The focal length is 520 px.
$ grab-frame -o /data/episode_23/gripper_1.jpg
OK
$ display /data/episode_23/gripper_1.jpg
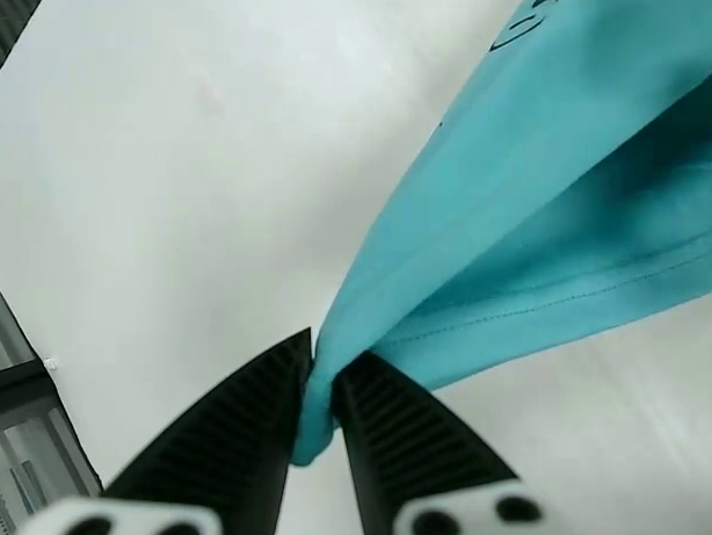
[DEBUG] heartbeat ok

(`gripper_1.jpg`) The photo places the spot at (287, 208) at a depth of 13 inches.
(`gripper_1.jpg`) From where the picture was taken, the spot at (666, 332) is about 10 inches away.
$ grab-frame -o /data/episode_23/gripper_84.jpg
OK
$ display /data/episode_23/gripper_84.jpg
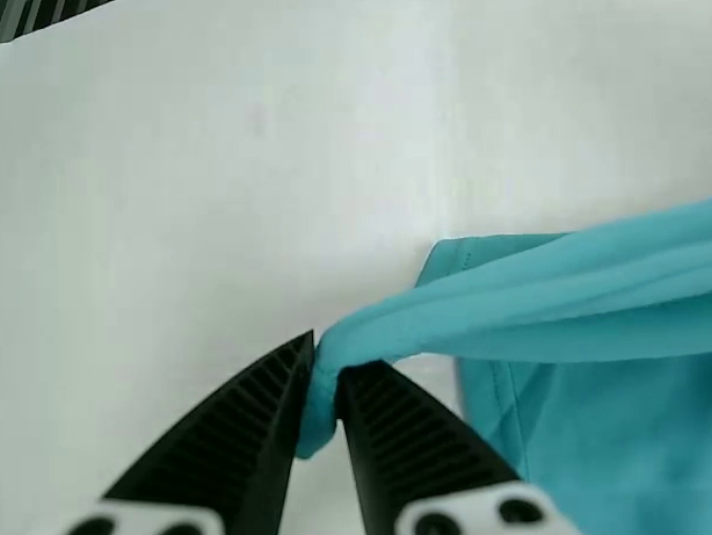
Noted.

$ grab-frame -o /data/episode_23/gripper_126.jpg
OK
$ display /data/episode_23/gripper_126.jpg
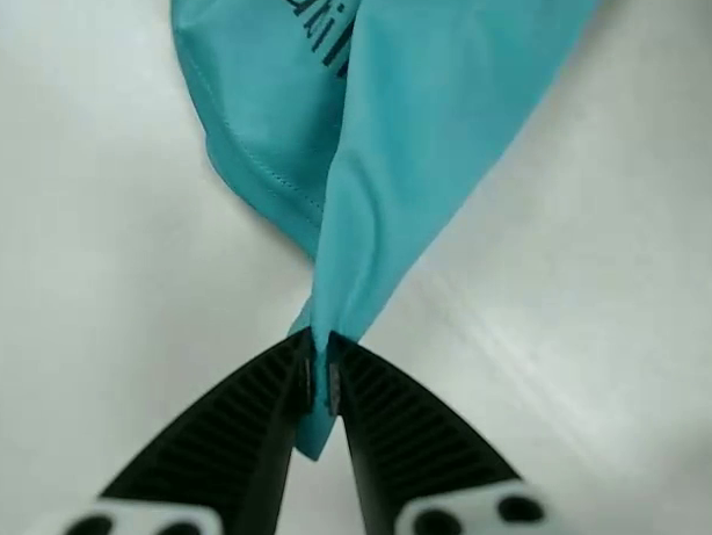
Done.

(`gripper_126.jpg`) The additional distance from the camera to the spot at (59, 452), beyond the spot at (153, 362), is 2 inches.
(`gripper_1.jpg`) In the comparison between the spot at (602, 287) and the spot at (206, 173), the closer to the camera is the spot at (602, 287).
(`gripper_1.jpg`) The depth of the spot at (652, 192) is 8 inches.
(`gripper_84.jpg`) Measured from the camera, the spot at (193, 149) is 13 inches away.
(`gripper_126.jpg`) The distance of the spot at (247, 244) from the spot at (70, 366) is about 6 inches.
